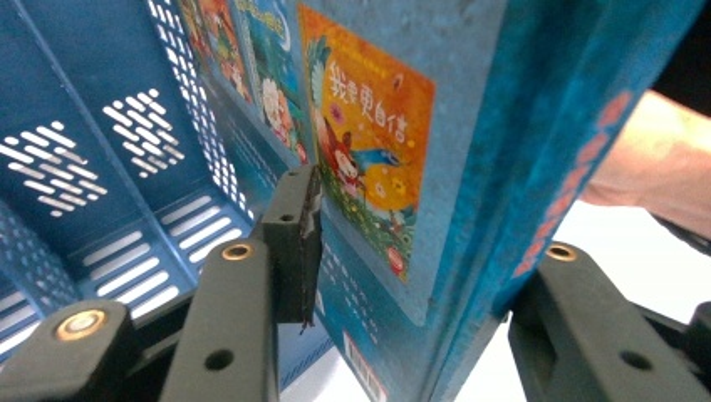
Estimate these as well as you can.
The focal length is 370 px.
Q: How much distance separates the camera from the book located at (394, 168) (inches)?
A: 2.7 inches
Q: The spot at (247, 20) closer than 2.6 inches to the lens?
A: Nope
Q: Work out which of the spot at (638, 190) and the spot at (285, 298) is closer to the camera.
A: The spot at (285, 298)
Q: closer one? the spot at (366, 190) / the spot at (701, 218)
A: The spot at (366, 190)
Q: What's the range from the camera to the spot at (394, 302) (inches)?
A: 3.6 inches
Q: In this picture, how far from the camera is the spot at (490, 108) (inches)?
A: 1.7 inches
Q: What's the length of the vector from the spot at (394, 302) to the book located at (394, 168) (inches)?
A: 1.6 inches
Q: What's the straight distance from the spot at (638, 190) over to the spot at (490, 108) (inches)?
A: 6.9 inches
